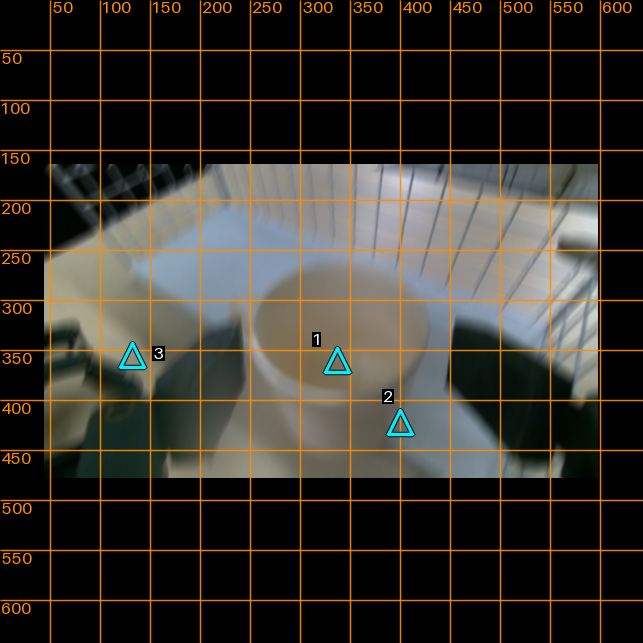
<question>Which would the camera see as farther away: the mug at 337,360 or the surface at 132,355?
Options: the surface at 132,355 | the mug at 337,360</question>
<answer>the surface at 132,355</answer>
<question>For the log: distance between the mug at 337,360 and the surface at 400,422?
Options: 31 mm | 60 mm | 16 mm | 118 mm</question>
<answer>60 mm</answer>
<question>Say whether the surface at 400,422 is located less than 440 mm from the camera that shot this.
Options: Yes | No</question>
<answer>Yes</answer>
